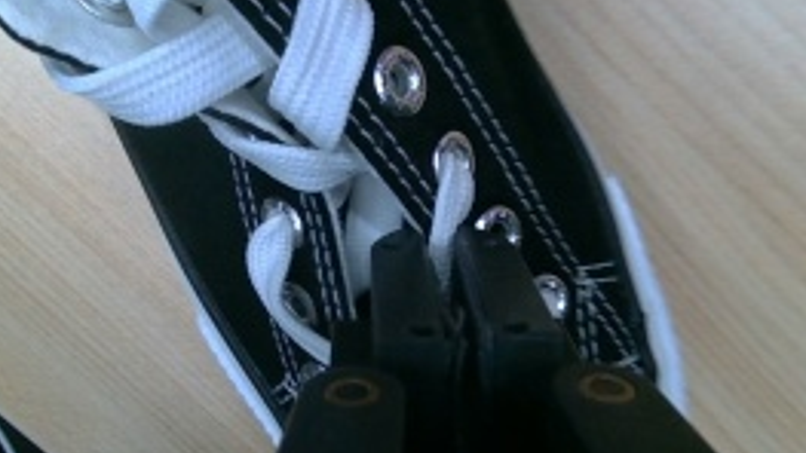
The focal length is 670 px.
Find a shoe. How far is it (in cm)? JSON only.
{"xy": [258, 4], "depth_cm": 8.9}
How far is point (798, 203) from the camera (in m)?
0.157
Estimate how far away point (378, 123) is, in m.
0.099
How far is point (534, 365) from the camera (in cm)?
7.6
